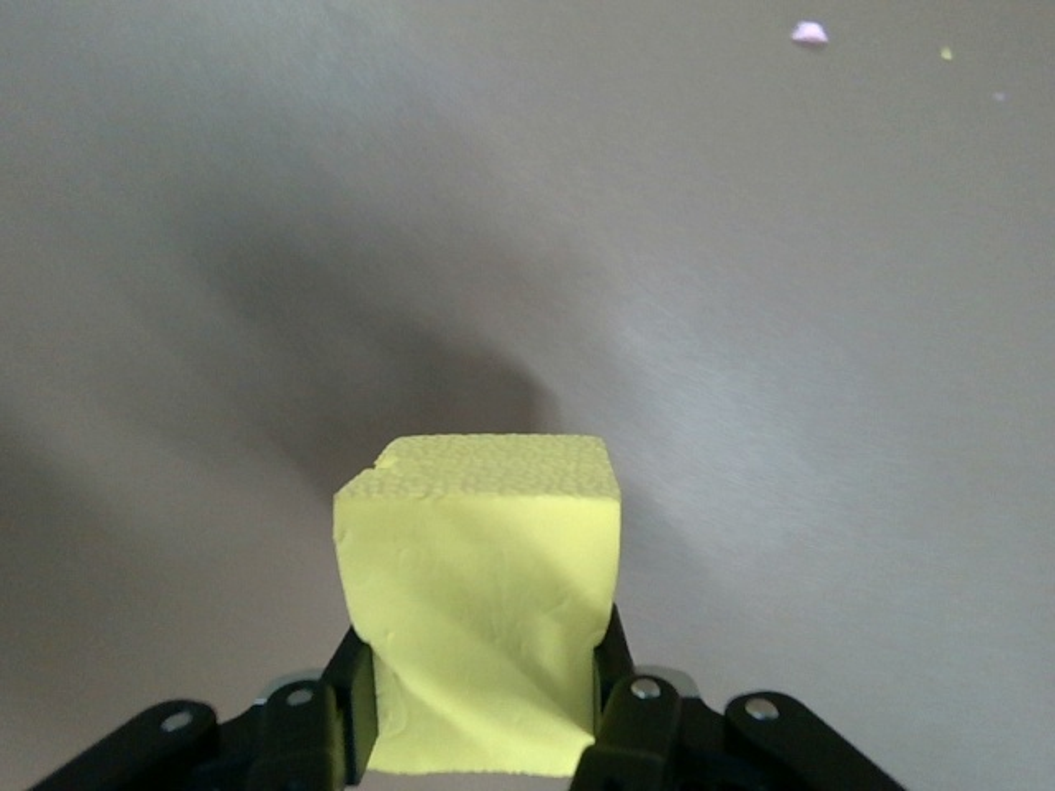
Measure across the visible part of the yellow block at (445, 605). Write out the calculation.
True size: about 5.1 cm
Edge pixels: (348, 605), (610, 605)
Apparent size = 610 - 348 = 262 px
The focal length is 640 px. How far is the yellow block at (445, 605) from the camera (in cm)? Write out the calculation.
Distance from the camera = focal length * true size / apparent size = 640 * 5.1 / 262 = 12.5 cm
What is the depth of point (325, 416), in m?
0.23
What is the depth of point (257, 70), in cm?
21.5
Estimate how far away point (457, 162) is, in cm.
21.7
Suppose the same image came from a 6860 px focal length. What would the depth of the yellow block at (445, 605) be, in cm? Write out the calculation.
Distance from the camera = focal length * true size / apparent size = 6860 * 5.1 / 262 = 133.5 cm
